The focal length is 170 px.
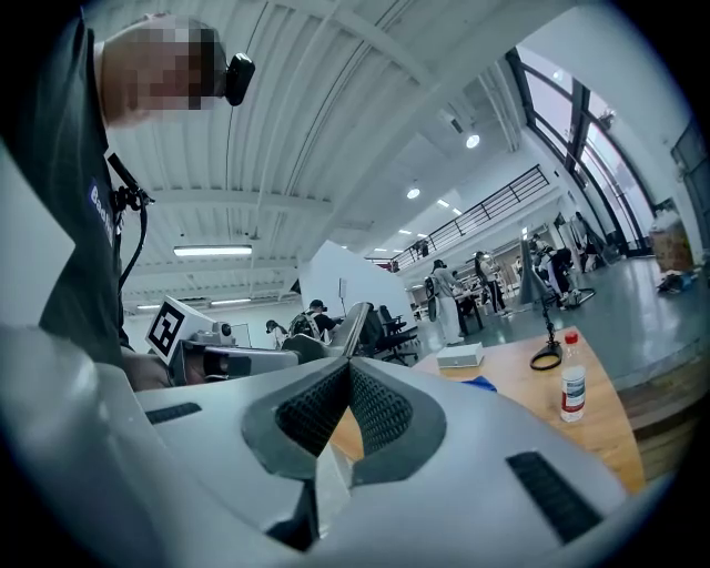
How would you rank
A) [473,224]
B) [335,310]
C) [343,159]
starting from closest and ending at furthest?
[343,159] → [335,310] → [473,224]

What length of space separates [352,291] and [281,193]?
2.626 meters

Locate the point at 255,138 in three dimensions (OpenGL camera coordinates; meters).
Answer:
(-0.940, 1.361, -1.186)

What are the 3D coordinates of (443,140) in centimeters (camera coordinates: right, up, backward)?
(243.3, 378.4, -344.8)

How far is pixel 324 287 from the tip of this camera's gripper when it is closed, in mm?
3601

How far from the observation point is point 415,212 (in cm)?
526.3

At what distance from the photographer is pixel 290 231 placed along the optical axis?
9.334ft

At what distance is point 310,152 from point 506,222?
589.3cm

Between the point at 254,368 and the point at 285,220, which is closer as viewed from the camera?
the point at 254,368

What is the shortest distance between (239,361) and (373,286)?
14.033ft

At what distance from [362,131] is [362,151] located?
26.5 cm

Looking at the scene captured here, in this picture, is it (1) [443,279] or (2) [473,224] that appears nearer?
(1) [443,279]

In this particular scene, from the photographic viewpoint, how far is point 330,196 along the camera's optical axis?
2.328 m

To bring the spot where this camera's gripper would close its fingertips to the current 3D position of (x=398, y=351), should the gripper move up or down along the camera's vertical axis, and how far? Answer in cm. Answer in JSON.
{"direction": "down", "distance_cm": 131.8}

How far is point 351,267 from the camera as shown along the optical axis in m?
4.214

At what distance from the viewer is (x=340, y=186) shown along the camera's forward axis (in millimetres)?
2138

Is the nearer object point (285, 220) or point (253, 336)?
point (285, 220)

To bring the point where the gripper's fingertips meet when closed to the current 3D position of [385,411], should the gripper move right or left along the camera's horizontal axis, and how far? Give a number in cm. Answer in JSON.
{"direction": "right", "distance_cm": 2.3}

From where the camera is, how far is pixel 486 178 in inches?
166.47

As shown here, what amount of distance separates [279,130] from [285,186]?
2.503 feet

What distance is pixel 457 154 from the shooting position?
3.903 m

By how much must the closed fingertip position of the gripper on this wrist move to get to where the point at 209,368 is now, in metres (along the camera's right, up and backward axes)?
(-0.155, -0.048, -0.034)

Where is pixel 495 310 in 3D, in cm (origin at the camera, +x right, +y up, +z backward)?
(333.1, -71.9, -322.1)

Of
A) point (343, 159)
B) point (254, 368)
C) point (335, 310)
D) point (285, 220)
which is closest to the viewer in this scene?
point (254, 368)

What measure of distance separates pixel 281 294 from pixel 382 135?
14.340ft

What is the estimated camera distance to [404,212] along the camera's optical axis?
5118 millimetres

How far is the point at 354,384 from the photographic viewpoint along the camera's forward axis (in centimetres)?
9.7
